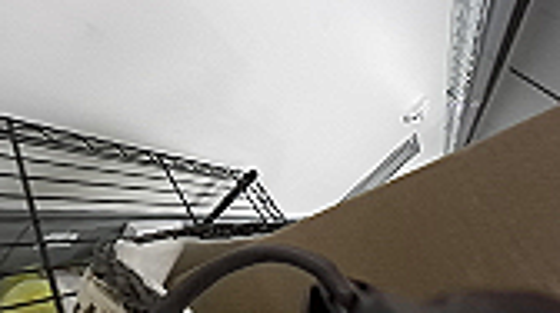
Is the spot at (x=361, y=128) more in the foreground than the spot at (x=198, y=111)? (Y/N)
=> N.
What's the z-distance of the spot at (x=21, y=124) from the camera? Tell me briefly.
=> The spot at (x=21, y=124) sits 0.425 metres from the camera.
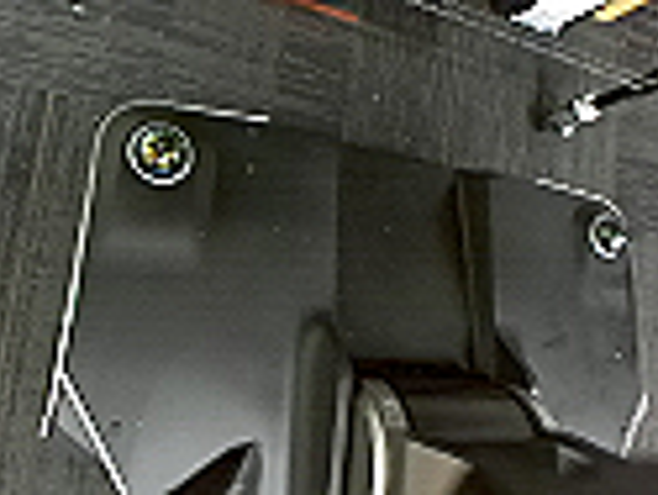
Is the spot at (x=471, y=50) more in the foreground than the spot at (x=534, y=339)? (Y/N)
=> N.
What's the z-distance of the spot at (x=128, y=44) from the camera? Tell me briefly.
=> The spot at (x=128, y=44) sits 0.668 metres from the camera.
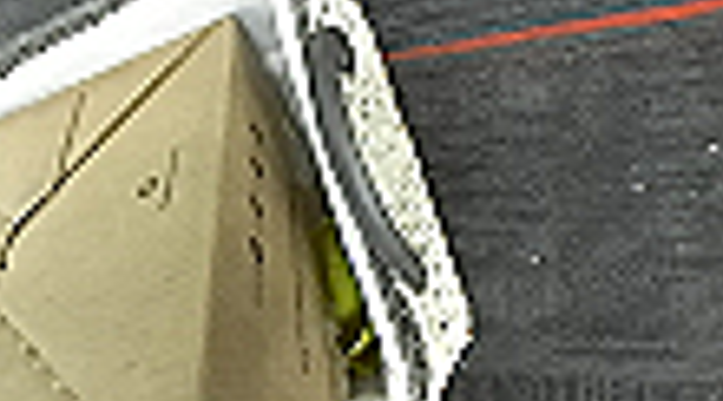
Is the spot at (x=115, y=134) more in the foreground than the spot at (x=174, y=193)? (Y/N)
=> N.
What's the z-distance of the spot at (x=331, y=318) from the camera? Tell me briefly.
=> The spot at (x=331, y=318) sits 0.336 metres from the camera.
